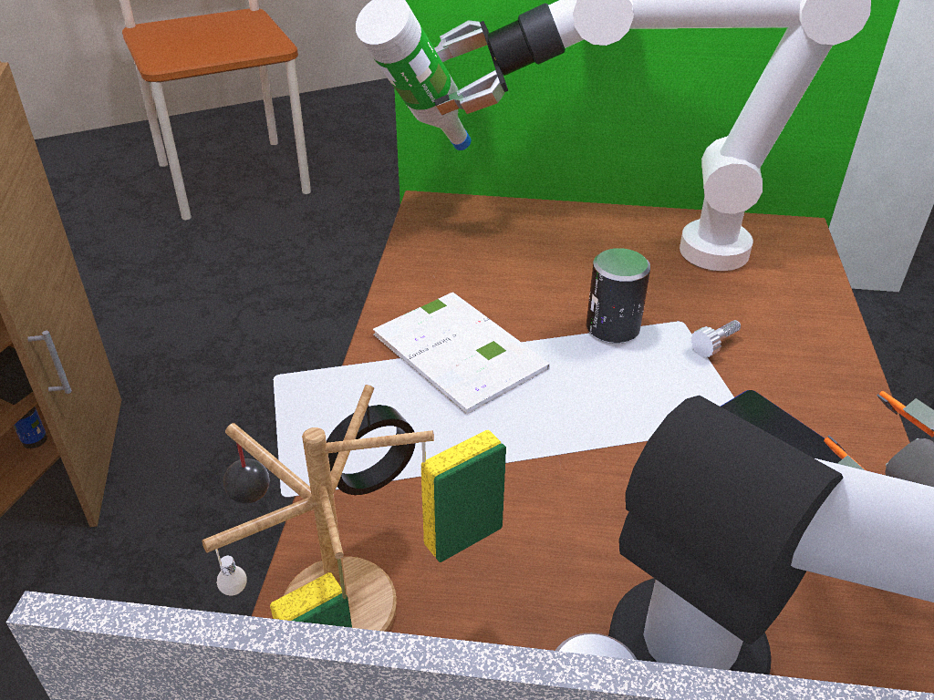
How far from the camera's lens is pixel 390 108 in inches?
129.04

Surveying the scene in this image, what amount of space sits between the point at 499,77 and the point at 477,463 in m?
0.677

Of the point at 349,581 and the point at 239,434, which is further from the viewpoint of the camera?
the point at 349,581

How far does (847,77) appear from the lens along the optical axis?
4.218 feet

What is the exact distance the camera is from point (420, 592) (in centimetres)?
86.6

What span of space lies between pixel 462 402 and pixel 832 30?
649mm

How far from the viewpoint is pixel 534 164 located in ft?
4.713

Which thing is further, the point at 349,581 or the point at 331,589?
the point at 349,581

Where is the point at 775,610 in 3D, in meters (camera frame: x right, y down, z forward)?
(0.244, 0.206, 0.686)

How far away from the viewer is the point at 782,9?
109.0 cm

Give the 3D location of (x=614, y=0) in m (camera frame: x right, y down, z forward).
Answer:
(0.194, -0.461, 1.144)

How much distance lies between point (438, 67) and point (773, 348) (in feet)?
1.953

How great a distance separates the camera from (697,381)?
1114mm

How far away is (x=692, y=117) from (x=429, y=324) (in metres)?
0.545

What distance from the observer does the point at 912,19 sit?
192.2 cm

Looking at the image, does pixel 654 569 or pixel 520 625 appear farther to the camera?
pixel 520 625

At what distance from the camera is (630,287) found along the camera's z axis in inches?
43.71
